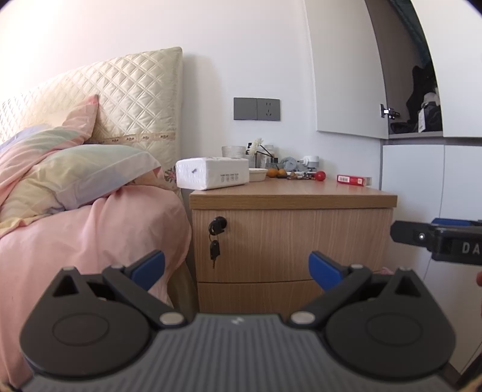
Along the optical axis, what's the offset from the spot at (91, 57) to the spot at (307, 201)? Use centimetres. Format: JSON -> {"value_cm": -30.5}
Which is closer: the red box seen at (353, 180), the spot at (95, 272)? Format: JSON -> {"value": "spot at (95, 272)"}
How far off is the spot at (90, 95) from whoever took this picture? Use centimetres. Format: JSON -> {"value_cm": 59.0}
